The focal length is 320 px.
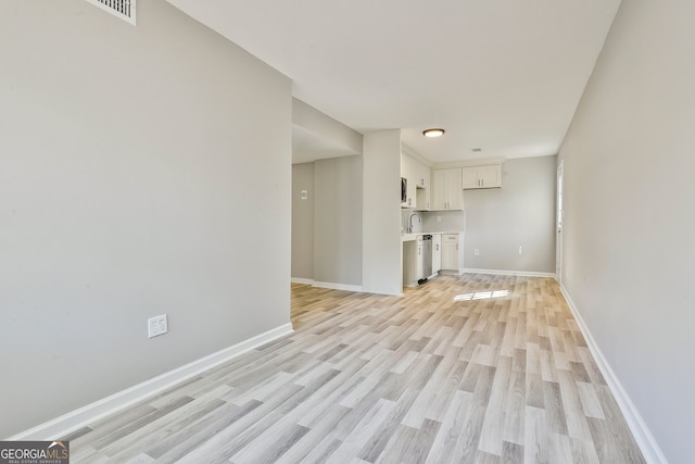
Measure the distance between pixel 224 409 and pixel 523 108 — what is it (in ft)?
13.9

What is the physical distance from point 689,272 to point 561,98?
3.04 metres

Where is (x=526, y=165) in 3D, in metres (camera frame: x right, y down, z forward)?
(3.71, -1.37, 6.61)

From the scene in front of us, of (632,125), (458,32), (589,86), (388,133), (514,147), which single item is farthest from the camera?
(514,147)

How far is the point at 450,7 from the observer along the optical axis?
205cm

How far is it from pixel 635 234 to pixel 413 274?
3916mm

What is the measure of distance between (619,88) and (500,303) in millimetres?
2948

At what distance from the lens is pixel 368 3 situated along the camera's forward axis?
2.04 metres

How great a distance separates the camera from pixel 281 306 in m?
3.01

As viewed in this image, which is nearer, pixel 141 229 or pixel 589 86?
pixel 141 229

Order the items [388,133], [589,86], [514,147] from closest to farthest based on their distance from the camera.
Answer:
[589,86], [388,133], [514,147]

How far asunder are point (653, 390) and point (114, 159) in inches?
115

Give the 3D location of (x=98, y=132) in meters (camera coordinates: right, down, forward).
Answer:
(-1.34, -0.54, 1.71)

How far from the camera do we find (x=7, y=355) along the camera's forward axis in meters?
1.41

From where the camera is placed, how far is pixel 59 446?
1486 millimetres

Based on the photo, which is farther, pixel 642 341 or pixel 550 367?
pixel 550 367

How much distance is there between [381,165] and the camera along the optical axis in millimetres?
4785

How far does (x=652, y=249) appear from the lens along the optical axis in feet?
4.78

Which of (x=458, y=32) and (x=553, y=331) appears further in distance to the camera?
(x=553, y=331)

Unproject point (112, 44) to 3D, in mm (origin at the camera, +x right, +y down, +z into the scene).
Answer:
(-1303, -1041, 1765)

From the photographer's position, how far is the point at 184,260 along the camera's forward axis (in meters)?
2.15

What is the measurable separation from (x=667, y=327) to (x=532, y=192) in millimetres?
5949

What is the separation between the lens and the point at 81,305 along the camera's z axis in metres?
1.66
